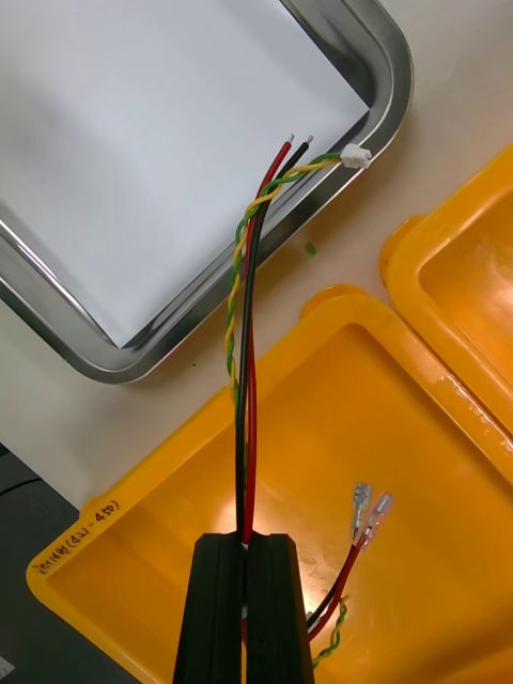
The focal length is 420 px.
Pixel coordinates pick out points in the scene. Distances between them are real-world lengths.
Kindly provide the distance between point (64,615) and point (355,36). 39.9 centimeters.
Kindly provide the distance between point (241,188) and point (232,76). 6.0 centimeters.
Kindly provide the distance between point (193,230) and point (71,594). 26.7 centimeters.
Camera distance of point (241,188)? 25.2 centimeters.
